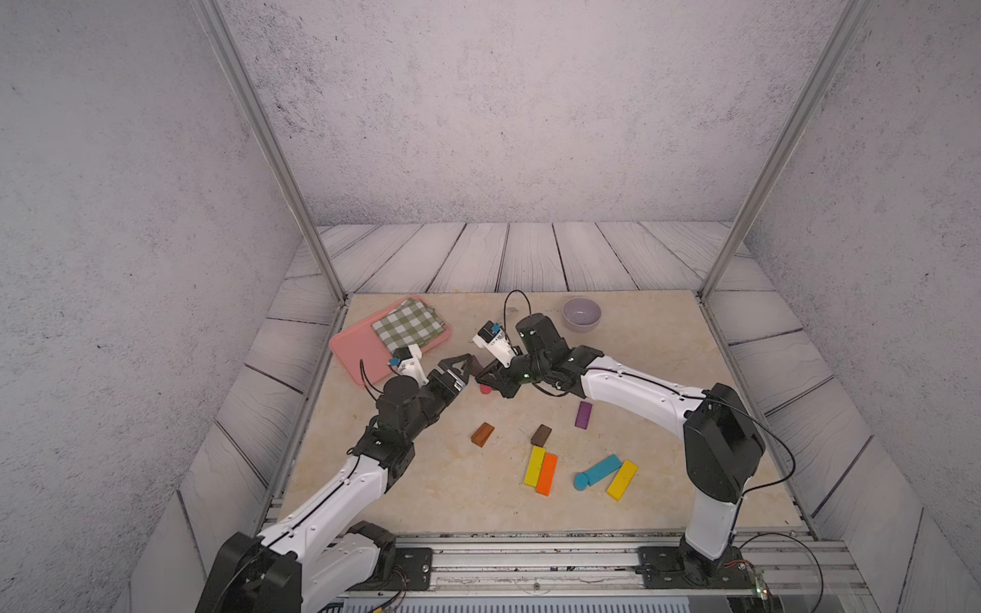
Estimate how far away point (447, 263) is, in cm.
118.7
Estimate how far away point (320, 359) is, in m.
1.14
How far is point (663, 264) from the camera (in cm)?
119.6
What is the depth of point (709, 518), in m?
0.58
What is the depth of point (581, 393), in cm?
63.7
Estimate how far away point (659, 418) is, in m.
0.53
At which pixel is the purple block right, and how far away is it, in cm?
(585, 410), 95.9 cm
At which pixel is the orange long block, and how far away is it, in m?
(545, 479), 0.856 m
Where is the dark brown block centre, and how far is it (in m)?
(542, 432), 0.929 m
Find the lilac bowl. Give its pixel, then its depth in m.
(582, 315), 1.137 m
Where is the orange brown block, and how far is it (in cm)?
(481, 437), 91.1 cm
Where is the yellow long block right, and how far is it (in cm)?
(621, 480), 85.0 cm
